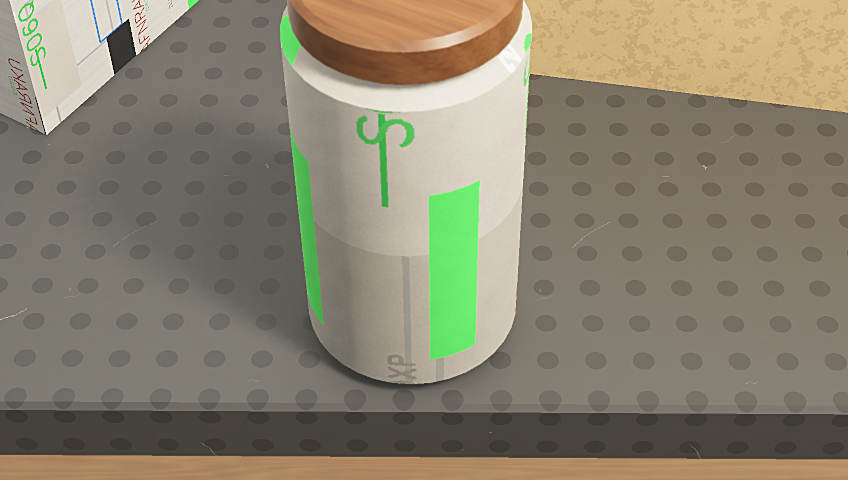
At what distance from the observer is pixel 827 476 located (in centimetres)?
127.0

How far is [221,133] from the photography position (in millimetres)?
563

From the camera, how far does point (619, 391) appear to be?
1.575 feet

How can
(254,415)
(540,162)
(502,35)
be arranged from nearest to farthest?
(502,35) → (254,415) → (540,162)

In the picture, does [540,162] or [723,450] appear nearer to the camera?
[723,450]

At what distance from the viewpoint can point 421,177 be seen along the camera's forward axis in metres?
0.405

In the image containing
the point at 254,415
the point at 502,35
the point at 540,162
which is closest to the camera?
the point at 502,35

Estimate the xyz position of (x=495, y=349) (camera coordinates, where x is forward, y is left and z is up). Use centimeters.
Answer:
(48.3, -2.3, -3.6)

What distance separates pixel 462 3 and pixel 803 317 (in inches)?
7.36

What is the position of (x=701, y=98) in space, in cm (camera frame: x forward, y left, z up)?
(57.4, -10.8, 5.5)

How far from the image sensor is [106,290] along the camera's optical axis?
1.676 feet

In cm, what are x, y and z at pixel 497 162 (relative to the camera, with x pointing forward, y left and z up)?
(41.6, -2.1, 2.2)

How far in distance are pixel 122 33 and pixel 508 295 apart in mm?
205

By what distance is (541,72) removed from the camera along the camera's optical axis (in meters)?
0.582

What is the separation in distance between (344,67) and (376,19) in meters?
0.015

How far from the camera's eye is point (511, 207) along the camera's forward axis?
0.440 m

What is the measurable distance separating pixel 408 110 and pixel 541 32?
0.193 meters

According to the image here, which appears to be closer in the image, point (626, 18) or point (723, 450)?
point (723, 450)

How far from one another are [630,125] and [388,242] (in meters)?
0.170

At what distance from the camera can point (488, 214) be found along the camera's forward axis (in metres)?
0.429

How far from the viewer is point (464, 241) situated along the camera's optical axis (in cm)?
43.1
